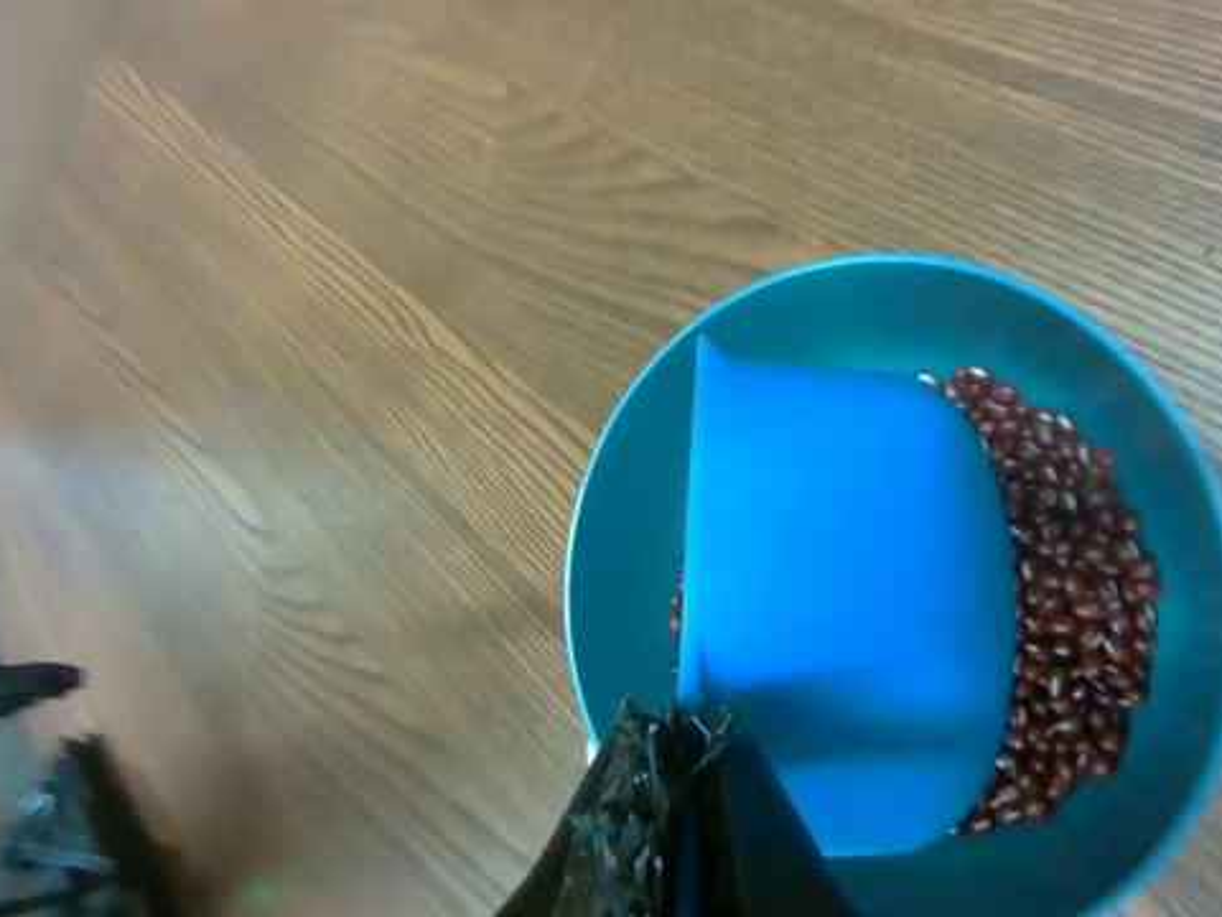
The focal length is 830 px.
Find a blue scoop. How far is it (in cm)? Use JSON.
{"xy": [849, 584], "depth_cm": 10.6}
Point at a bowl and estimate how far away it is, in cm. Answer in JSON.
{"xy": [905, 314], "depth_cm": 22.4}
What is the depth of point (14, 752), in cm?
58.6
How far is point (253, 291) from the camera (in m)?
0.515
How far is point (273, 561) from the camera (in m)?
0.470
